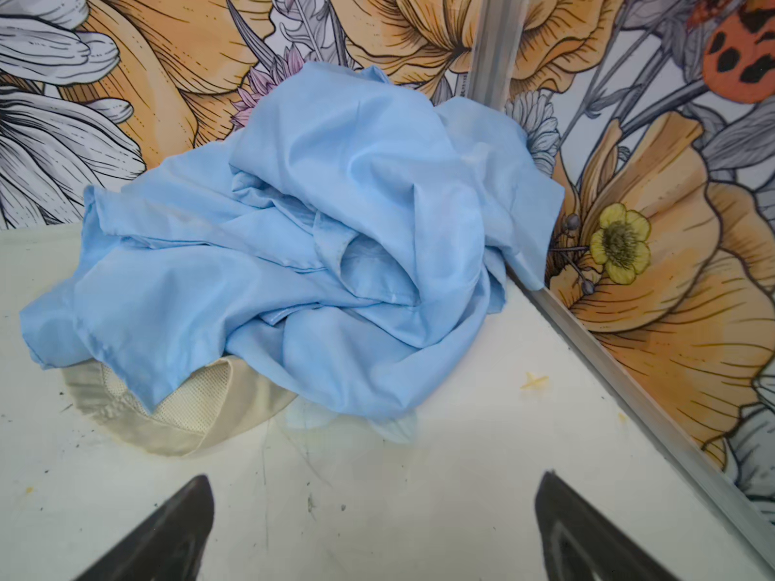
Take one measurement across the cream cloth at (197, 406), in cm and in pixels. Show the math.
Actual size ~ 12.5 cm
Edge pixels: (79, 409), (288, 404)
Size in pixels = sqrt((288 - 79)**2 + (409 - 404)**2) = 209 px
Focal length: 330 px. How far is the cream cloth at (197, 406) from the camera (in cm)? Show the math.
Distance from the camera = focal length * actual size / size in pixels = 330 * 12.5 / 209 = 19.7 cm
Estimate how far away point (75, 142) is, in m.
0.357
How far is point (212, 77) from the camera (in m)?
0.353
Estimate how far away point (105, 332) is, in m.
0.185
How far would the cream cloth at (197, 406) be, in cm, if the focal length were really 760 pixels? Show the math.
Distance from the camera = focal length * actual size / size in pixels = 760 * 12.5 / 209 = 45.5 cm
